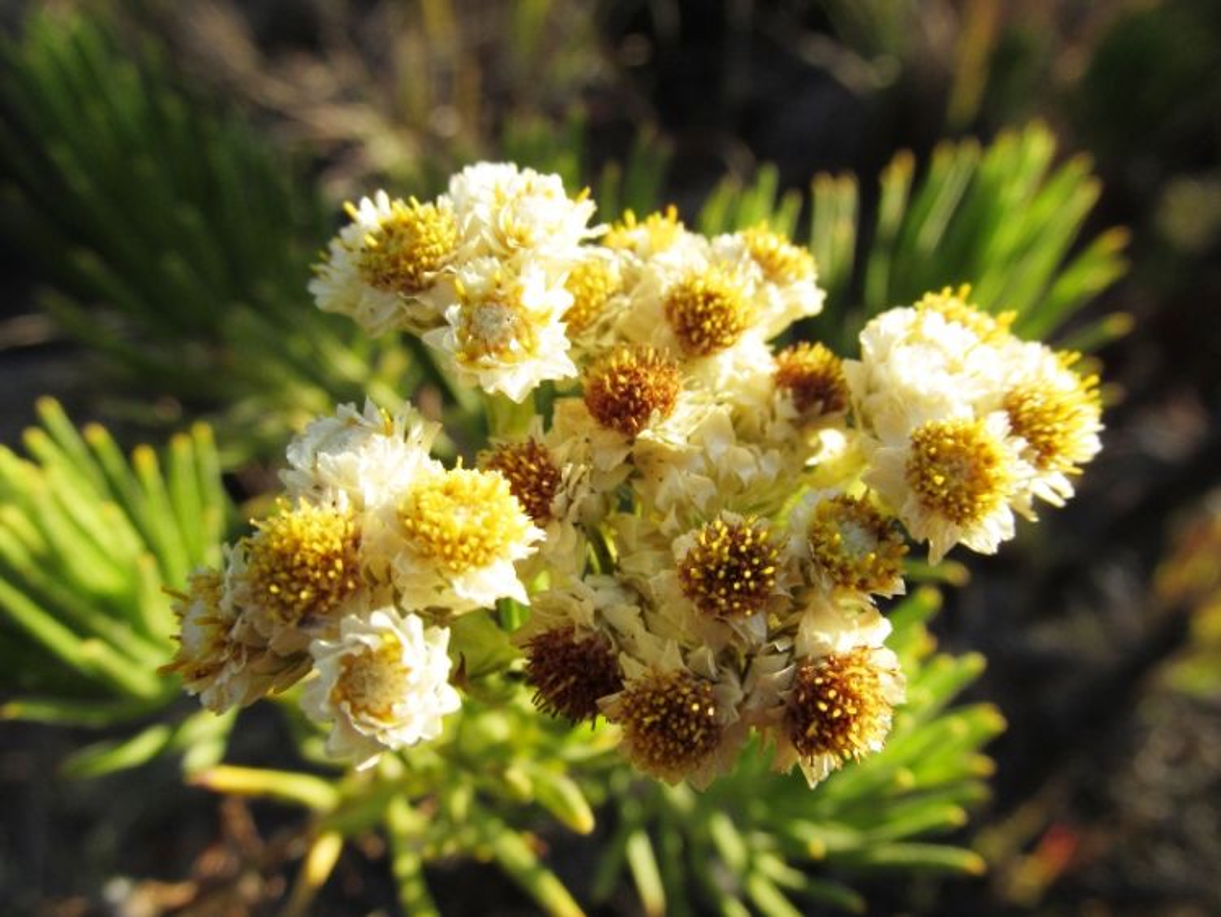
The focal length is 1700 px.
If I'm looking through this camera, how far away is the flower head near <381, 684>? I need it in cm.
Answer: 10.2 cm.
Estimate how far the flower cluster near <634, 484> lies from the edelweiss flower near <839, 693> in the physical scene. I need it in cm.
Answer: 2.0 cm.
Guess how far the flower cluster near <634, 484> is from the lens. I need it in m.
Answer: 0.116 m.
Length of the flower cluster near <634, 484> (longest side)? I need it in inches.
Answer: 2.4 in.
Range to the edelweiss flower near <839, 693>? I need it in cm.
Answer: 10.6 cm.
